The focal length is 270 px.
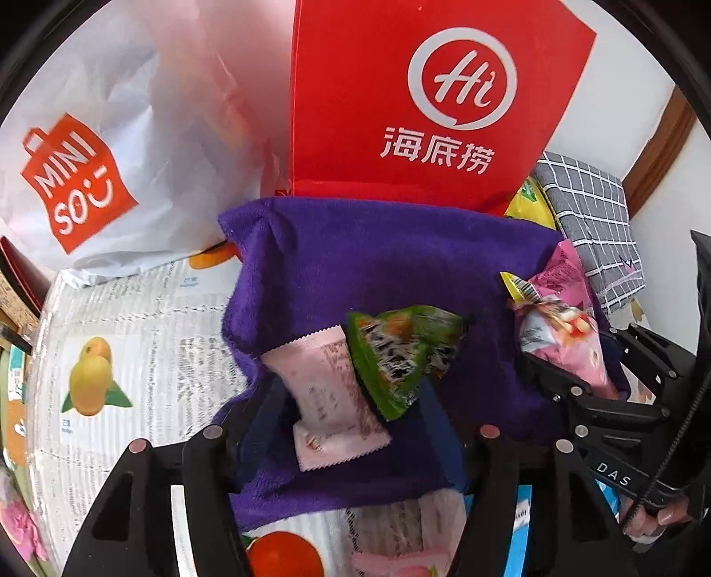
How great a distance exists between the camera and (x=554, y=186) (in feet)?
0.798

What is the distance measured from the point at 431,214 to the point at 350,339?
13.3cm

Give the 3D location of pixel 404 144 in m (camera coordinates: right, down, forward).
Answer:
(0.040, -0.120, 0.171)

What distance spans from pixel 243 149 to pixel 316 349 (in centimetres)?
15.1

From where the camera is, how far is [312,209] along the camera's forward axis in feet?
0.661

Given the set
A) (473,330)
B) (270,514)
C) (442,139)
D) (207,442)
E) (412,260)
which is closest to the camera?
(207,442)

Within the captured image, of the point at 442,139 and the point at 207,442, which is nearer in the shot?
the point at 207,442

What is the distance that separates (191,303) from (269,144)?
15.0 cm

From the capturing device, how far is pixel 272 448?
0.383 feet

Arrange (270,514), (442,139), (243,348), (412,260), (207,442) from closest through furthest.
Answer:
(207,442) → (270,514) → (243,348) → (442,139) → (412,260)

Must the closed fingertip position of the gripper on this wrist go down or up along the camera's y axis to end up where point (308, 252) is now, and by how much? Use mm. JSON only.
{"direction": "up", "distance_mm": 78}

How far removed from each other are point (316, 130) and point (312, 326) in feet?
0.443

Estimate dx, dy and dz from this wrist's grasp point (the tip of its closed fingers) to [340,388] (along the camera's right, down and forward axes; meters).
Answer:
(-0.005, 0.009, 0.016)

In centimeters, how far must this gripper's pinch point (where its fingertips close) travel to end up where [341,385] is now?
1.9

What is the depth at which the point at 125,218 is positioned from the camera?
4.95 inches

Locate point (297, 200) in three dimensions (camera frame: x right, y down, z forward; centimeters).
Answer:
(-4.1, -8.3, 19.7)

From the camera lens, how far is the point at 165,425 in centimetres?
13.4

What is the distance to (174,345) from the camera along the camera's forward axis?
162mm

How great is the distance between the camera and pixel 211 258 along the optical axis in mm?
202

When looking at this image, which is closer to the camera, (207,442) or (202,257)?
(207,442)

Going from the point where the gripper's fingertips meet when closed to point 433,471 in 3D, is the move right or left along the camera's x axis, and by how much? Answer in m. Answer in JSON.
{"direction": "right", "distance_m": 0.050}

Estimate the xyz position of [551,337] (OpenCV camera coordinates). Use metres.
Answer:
(0.111, 0.016, 0.120)

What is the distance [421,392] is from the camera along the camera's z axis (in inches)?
4.32

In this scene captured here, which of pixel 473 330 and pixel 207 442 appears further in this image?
pixel 473 330

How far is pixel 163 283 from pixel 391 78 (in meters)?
0.223

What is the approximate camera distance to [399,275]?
21.3 centimetres

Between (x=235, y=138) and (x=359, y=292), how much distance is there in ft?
0.478
